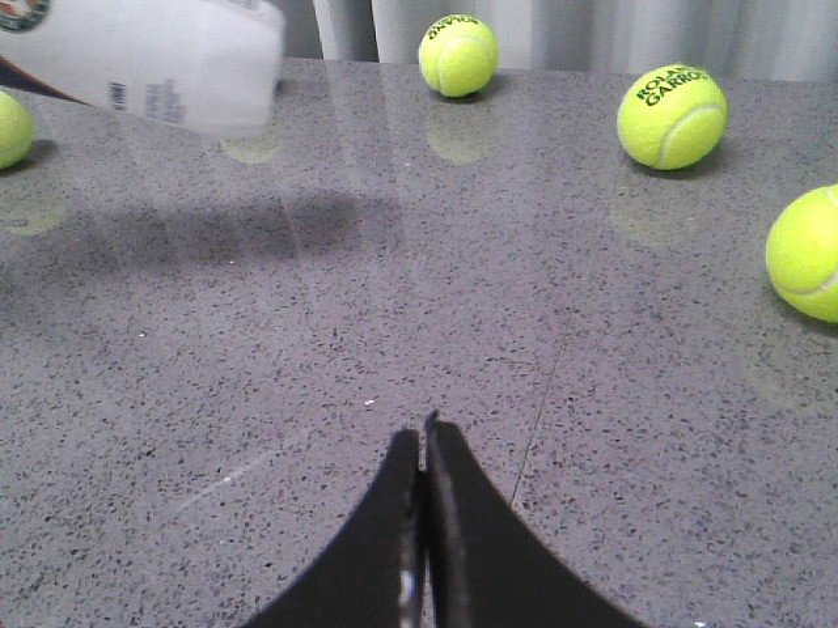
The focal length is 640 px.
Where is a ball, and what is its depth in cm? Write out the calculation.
Position in the image: (673, 110)
Edge pixels: (673, 64), (673, 169)
Apparent size = 169 - 64 = 105 px
True size ≈ 6.3 cm
Depth = focal length · true size / apparent size = 640 · 6.3 / 105 = 38.4 cm
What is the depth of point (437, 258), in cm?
38.3
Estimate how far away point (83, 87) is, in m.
0.30
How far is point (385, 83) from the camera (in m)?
0.62
